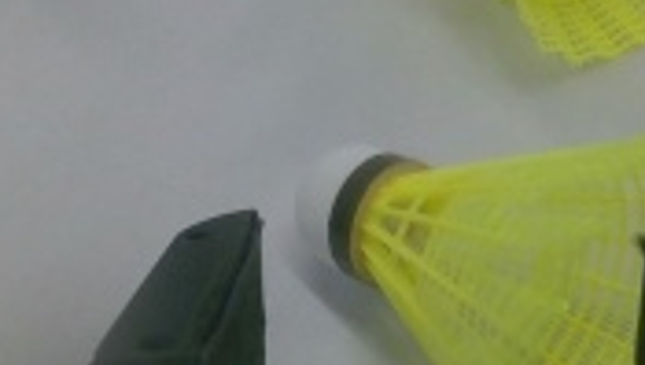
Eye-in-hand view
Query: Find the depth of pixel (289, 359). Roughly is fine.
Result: Somewhere near 6 in.
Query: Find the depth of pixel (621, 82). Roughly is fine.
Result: Somewhere near 8 in.
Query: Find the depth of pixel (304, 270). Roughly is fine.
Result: Somewhere near 7 in.
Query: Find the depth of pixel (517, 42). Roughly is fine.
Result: Somewhere near 8 in.
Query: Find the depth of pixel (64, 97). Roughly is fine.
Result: Somewhere near 9 in.
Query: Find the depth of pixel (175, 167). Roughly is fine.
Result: Somewhere near 8 in.
